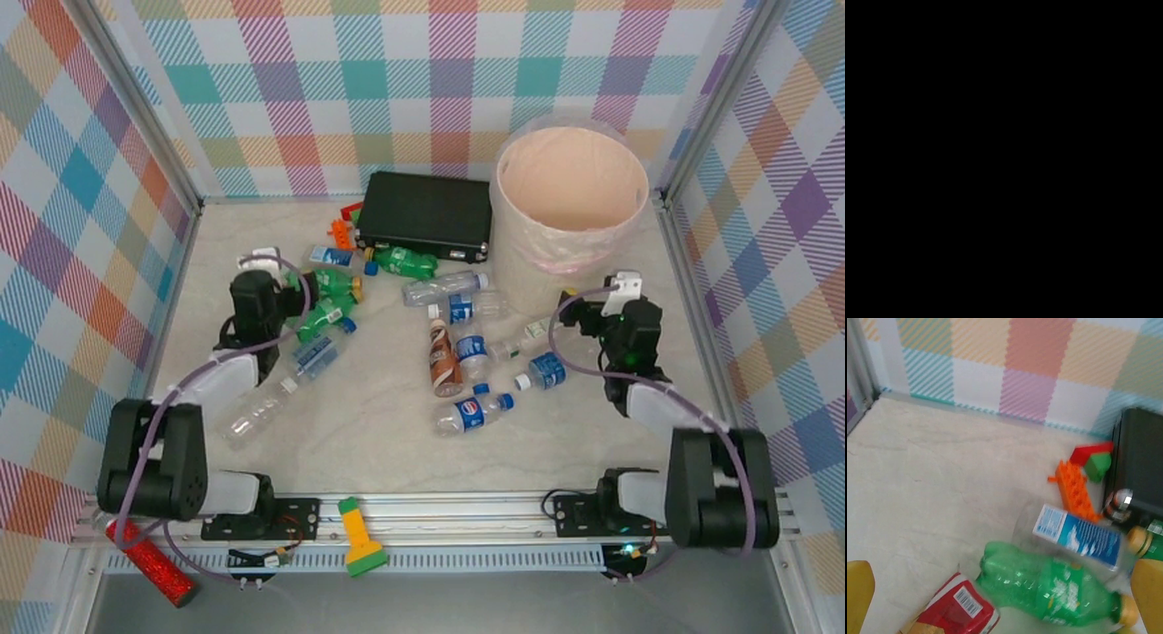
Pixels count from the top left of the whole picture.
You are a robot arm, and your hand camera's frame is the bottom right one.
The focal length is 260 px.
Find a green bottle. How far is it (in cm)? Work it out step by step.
Position in the image: (1050, 588)
Edge pixels: (981, 567), (1121, 613)
Apparent size = √((1121 − 981)² + (613 − 567)²) = 147 px
True size ≈ 14.1 cm
Distance = focal length × true size ÷ apparent size = 260 × 14.1 ÷ 147 = 24.9 cm
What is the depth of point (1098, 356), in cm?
37.8
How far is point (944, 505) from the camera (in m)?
0.342
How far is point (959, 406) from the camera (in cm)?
49.4
